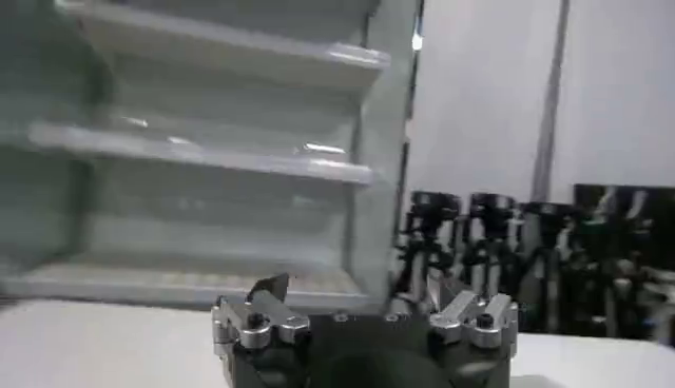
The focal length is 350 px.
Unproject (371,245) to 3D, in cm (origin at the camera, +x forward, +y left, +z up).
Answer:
(107.5, -10.3, -14.3)

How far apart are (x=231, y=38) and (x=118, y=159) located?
59.8 centimetres

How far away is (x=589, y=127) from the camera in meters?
1.909

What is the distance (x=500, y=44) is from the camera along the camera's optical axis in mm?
1795

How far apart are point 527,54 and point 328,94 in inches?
46.54

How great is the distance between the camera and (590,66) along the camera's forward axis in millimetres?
1907

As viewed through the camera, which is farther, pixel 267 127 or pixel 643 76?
pixel 643 76

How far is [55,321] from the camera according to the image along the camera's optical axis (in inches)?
20.33

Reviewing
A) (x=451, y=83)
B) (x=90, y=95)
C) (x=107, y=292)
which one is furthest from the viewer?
(x=451, y=83)

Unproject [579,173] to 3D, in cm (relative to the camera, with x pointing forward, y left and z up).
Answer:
(190.2, -132.8, 13.9)

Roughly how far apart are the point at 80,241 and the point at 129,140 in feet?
1.685

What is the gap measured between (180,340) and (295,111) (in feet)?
3.396

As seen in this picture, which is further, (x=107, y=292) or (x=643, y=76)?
(x=643, y=76)

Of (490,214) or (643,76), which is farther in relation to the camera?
(643,76)

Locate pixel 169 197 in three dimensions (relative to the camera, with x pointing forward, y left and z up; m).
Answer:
(1.248, 0.608, 0.003)

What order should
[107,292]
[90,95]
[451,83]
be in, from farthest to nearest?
1. [451,83]
2. [90,95]
3. [107,292]

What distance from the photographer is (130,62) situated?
48.79 inches

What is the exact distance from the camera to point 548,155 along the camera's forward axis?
1860mm

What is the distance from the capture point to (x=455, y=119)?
5.685 feet

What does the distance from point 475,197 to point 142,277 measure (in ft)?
3.532

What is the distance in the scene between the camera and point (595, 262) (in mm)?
1378

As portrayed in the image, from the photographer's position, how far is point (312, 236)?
1.366 meters

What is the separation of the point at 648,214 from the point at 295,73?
160.1 centimetres
